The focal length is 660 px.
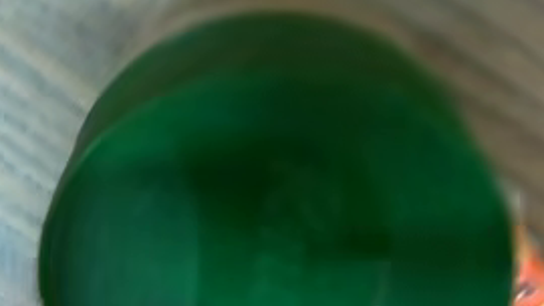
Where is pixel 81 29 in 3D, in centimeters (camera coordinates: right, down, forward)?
(-4.7, -3.1, 15.9)

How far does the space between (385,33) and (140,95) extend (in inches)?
3.73

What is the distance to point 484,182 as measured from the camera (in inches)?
3.16

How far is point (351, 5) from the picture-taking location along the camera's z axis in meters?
0.158

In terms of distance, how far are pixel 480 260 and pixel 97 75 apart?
112mm

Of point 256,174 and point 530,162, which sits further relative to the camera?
point 530,162

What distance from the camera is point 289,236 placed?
0.080m

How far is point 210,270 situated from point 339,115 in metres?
0.025

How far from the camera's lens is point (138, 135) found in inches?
3.02

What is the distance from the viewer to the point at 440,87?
164 millimetres

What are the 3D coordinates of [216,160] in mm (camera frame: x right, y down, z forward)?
(-7, 1, 77)

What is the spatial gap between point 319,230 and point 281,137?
12 millimetres

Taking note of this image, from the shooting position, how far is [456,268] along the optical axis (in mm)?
83

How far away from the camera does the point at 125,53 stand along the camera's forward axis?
16.2 centimetres

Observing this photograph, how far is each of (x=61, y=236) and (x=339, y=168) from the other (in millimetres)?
35

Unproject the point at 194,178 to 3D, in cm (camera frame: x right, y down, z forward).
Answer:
(-0.9, 0.3, 7.8)

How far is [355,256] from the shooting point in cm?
8.1

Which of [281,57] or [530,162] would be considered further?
[530,162]

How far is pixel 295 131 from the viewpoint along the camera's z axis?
0.249ft

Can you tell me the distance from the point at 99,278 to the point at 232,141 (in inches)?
0.97
